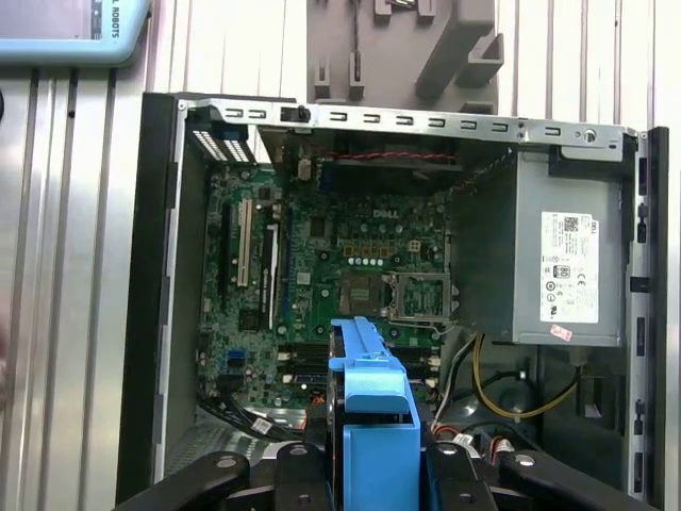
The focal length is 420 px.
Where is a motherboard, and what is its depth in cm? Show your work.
Pixel: (305, 250)
Edge pixels: (205, 277), (451, 293)
Size in pixels = sqrt((451 - 205)**2 + (293 - 277)**2) = 247 px
Physical size ~ 24.6 cm
Depth = focal length * physical size / size in pixels = 420 * 24.6 / 247 = 41.8 cm
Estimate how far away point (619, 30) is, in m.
0.48
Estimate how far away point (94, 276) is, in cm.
43.7
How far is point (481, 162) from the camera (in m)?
0.34
